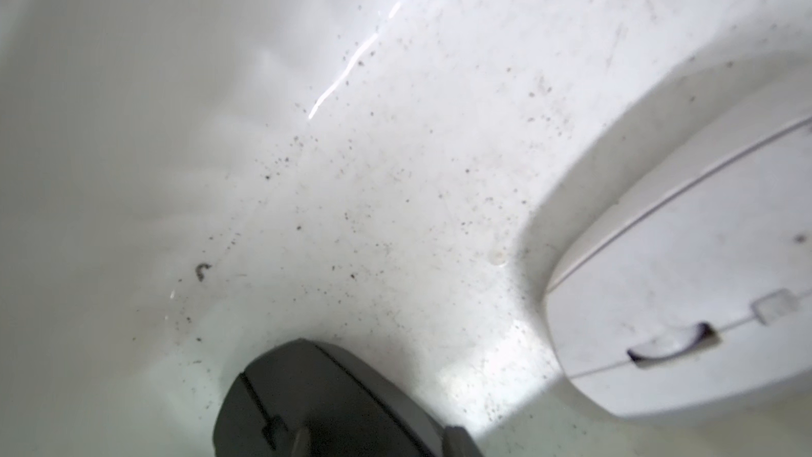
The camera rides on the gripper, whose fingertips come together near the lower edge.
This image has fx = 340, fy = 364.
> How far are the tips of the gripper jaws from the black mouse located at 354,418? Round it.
about 0.01m
